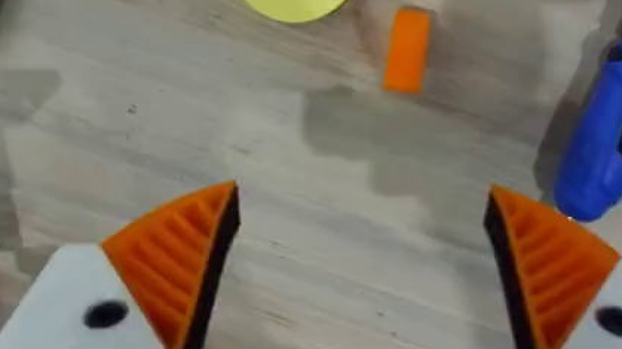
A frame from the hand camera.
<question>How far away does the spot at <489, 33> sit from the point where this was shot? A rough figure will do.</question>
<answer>Maybe 35cm.</answer>
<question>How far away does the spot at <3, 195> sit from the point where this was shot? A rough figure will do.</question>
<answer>Maybe 45cm.</answer>
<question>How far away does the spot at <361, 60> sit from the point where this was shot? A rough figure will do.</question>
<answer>Maybe 37cm.</answer>
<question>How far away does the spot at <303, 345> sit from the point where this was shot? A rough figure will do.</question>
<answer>Maybe 45cm.</answer>
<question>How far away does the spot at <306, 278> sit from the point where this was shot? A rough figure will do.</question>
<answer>Maybe 43cm.</answer>
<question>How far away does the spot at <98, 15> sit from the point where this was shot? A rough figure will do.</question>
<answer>Maybe 38cm.</answer>
